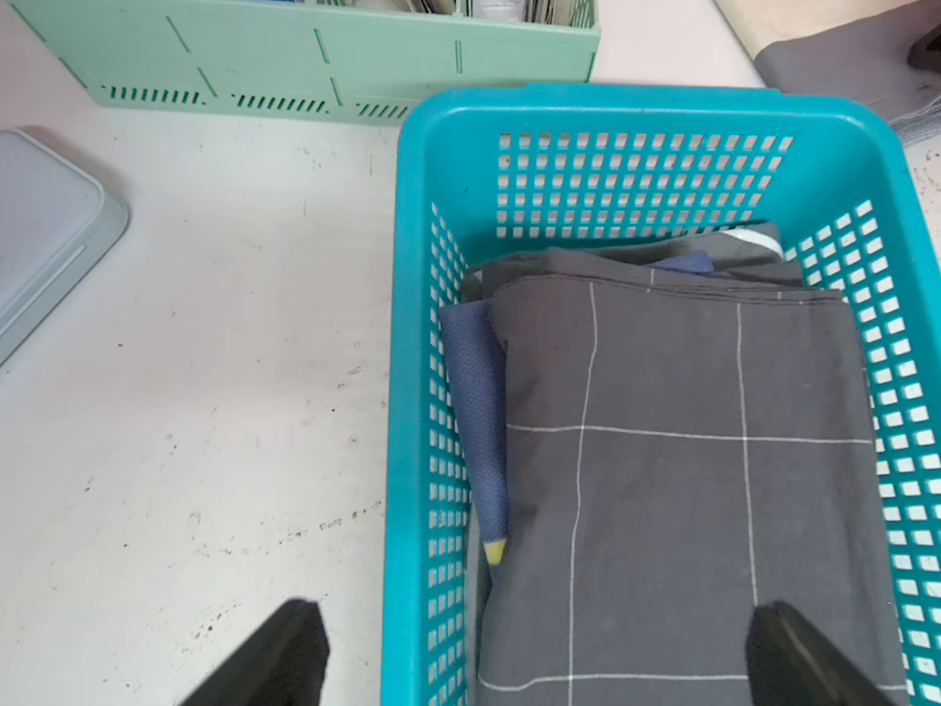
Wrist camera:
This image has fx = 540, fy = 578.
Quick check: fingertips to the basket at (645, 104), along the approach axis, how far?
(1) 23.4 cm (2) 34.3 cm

1

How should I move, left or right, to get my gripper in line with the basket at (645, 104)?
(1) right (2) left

1

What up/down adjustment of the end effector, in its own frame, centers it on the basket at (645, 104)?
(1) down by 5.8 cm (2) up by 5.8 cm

2

